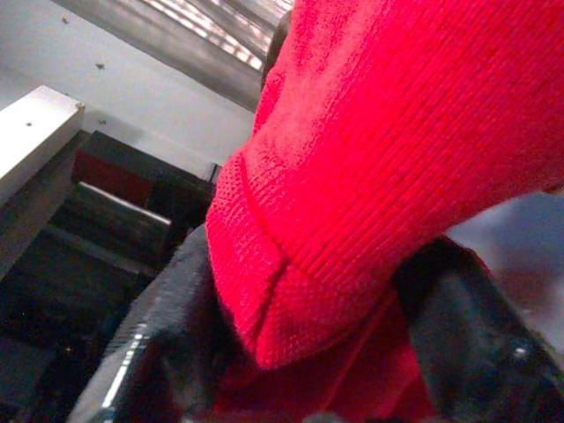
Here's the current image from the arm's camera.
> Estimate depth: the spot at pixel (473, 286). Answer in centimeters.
6.4 cm.
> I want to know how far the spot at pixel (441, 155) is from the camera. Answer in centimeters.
5.7 cm.
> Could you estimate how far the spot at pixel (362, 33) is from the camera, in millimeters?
60 mm.
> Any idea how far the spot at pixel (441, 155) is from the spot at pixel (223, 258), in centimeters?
4.1 cm.
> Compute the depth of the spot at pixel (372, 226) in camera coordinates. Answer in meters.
0.060 m.
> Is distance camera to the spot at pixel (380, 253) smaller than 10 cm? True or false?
True.
